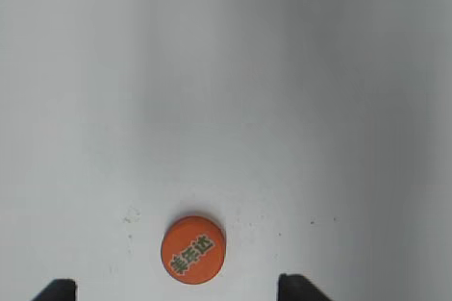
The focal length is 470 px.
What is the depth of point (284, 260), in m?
0.201
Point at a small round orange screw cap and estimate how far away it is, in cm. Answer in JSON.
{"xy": [193, 247], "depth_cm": 19.2}
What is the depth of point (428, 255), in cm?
19.2
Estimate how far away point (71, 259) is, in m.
0.215
